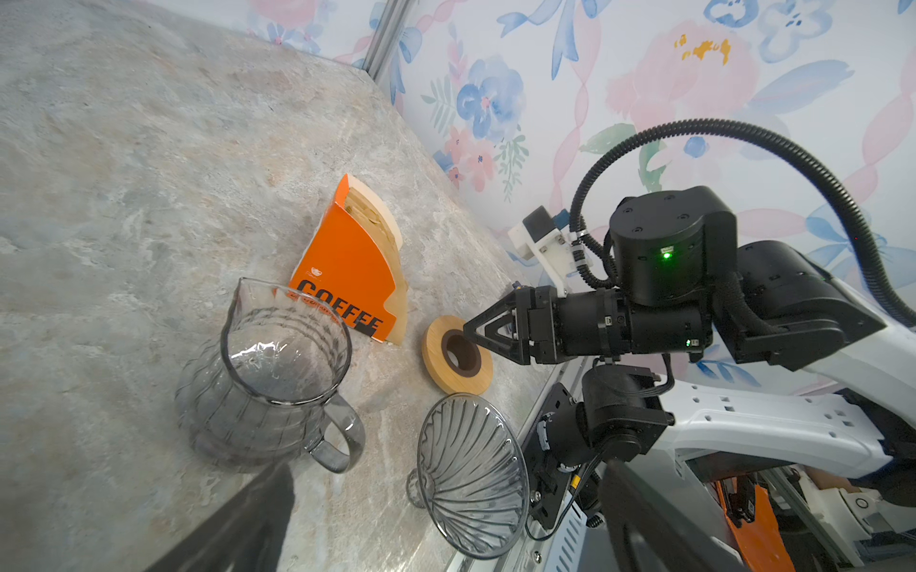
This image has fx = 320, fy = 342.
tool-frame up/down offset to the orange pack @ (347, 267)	Down 1.1 inches
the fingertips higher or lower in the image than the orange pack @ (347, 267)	Lower
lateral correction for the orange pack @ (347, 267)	Left 3.7 inches
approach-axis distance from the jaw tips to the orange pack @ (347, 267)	8.6 inches
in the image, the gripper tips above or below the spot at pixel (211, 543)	Above
